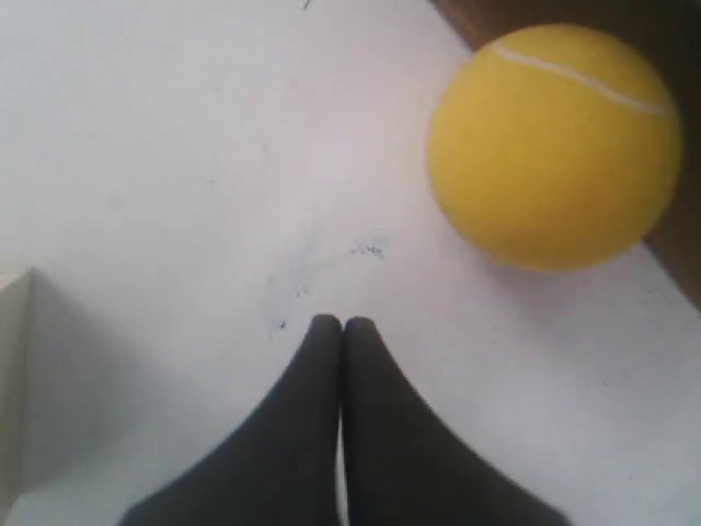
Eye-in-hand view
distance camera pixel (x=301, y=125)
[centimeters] 16
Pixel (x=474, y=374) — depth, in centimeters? 18
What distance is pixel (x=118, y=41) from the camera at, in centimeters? 14
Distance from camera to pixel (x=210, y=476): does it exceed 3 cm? Yes.
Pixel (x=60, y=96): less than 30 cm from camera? Yes.
